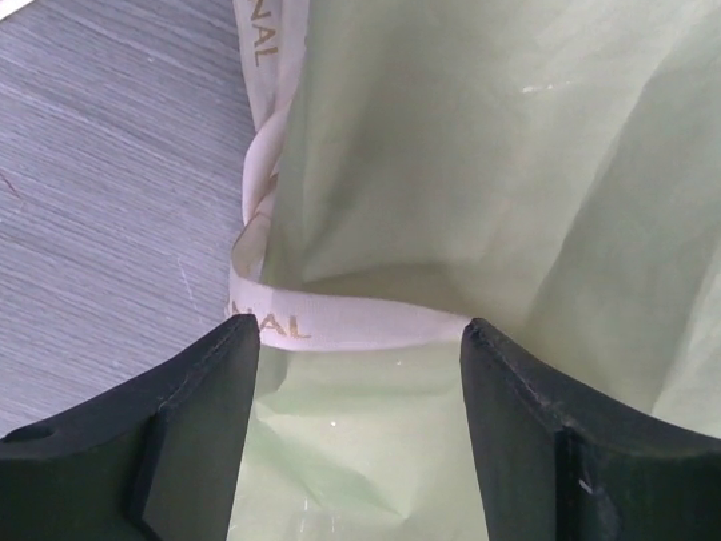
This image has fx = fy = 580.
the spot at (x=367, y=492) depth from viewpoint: 23 centimeters
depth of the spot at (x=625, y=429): 8 centimeters
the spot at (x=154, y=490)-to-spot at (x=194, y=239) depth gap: 17 centimeters
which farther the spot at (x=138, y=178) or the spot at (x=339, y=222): The spot at (x=138, y=178)
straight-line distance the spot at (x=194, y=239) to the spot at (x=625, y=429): 21 centimeters
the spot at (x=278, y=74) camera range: 22 centimeters
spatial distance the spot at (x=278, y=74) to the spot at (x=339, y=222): 9 centimeters
